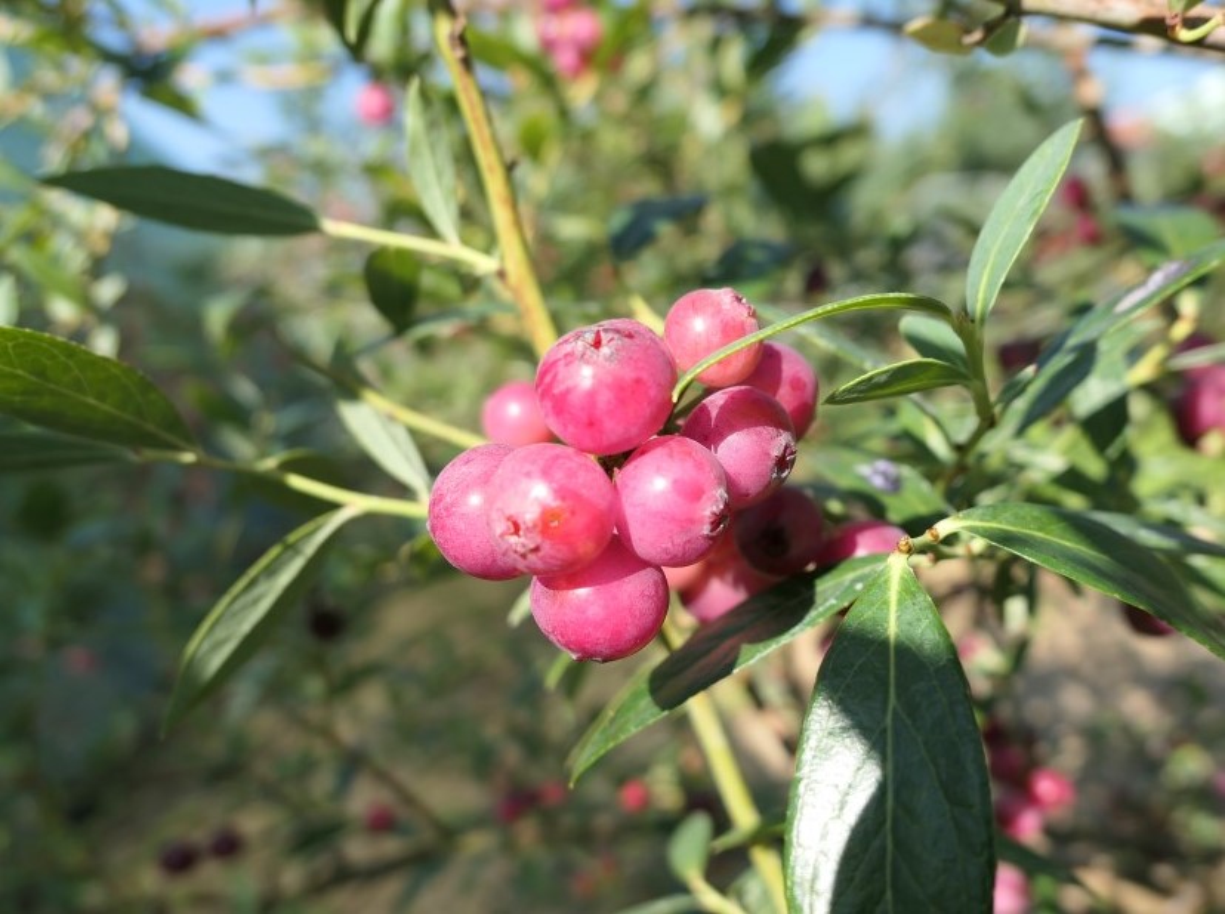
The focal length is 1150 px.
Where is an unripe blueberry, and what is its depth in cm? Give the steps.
Location: (605, 386)
Edges: (545, 420), (666, 352)
Size in pixels = √((666 - 545)² + (420 - 352)²) = 139 px
Actual size ≈ 1.2 cm
Depth = focal length × actual size / size in pixels = 1150 × 1.2 / 139 = 9.9 cm
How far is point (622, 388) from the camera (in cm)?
10.0
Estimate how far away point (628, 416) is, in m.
0.101
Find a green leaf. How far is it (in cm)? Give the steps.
Location: (722, 654)
Edges: (568, 760), (879, 556)
Size in pixels = √((879 - 568)² + (760 - 556)²) = 372 px
Actual size ≈ 3.5 cm
Depth = focal length × actual size / size in pixels = 1150 × 3.5 / 372 = 10.8 cm
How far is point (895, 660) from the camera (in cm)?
9.7
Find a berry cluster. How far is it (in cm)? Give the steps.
Location: (645, 479)
Edges: (437, 542), (810, 422)
Size in pixels = √((810 - 437)² + (542 - 422)²) = 392 px
Actual size ≈ 3.5 cm
Depth = focal length × actual size / size in pixels = 1150 × 3.5 / 392 = 10.3 cm
